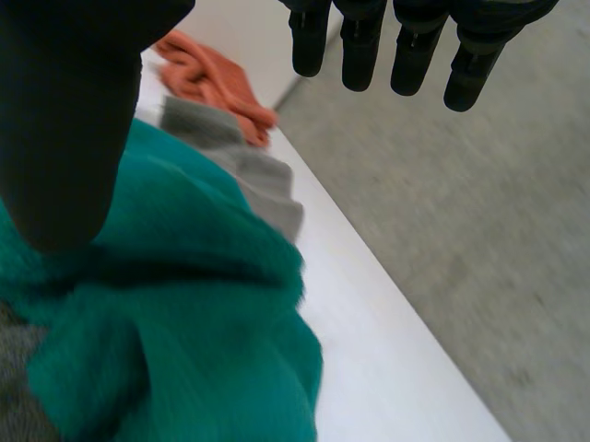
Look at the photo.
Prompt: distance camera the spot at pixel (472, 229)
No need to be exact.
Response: 62 cm

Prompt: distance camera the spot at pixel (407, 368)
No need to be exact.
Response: 48 cm

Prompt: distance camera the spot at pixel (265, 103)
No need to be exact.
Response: 93 cm

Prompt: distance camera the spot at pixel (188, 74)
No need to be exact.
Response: 55 cm

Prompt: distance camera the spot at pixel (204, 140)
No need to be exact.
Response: 45 cm

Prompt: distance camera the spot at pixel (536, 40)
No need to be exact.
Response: 59 cm

